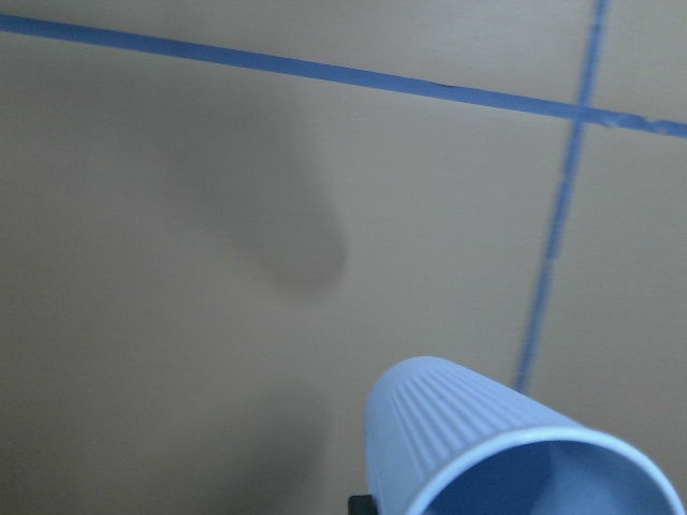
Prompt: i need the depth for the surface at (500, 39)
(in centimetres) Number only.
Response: 33.6

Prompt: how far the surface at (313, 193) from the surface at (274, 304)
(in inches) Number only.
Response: 3.2

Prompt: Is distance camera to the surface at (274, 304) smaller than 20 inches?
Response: Yes

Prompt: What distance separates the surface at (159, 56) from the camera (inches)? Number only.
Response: 12.5

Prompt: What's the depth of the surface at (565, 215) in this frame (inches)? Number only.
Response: 14.0

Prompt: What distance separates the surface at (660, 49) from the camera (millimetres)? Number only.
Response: 346

